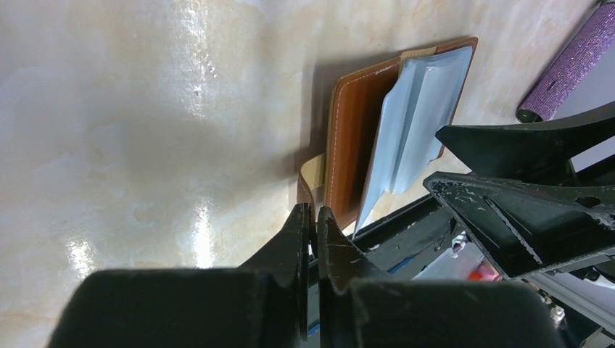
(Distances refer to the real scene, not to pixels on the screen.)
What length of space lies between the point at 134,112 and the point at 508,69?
0.345 m

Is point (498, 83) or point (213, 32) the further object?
point (498, 83)

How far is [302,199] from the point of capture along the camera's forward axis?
0.591 feet

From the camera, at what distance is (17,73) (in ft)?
0.262

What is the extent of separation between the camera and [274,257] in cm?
8.4

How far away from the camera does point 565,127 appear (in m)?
0.208

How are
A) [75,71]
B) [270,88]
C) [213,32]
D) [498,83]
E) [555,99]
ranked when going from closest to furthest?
[75,71] < [213,32] < [270,88] < [498,83] < [555,99]

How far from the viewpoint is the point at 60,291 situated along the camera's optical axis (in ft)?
0.375

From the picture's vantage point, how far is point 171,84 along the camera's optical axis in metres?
0.107

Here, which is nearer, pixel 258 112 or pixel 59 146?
pixel 59 146

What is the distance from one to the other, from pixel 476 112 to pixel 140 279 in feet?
1.118

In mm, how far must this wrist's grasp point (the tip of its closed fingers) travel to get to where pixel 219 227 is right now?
46

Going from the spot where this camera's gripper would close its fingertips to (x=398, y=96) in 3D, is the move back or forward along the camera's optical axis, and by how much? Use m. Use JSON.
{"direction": "forward", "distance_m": 0.031}

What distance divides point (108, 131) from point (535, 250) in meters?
0.218

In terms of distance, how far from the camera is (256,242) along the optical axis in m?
0.178

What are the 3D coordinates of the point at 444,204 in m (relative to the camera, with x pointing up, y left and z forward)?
(-0.019, -0.085, 0.201)

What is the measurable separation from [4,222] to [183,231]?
0.059 metres

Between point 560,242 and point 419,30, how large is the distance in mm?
147

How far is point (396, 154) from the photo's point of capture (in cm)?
21.3

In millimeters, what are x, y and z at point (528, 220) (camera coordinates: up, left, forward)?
(-27, -126, 181)

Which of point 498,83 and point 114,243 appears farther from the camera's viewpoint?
point 498,83

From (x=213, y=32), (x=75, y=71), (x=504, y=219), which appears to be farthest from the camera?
(x=504, y=219)

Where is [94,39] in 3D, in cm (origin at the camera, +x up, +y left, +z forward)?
(3.8, 6.1, 8.7)

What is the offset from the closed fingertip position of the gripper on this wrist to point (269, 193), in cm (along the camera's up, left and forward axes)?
(0.9, 2.3, 1.6)

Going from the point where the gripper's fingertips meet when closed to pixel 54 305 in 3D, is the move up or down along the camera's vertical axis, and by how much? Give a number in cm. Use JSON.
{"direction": "down", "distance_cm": 2.9}

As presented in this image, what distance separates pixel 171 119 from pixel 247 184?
0.166 ft

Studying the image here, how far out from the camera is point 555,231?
0.582ft
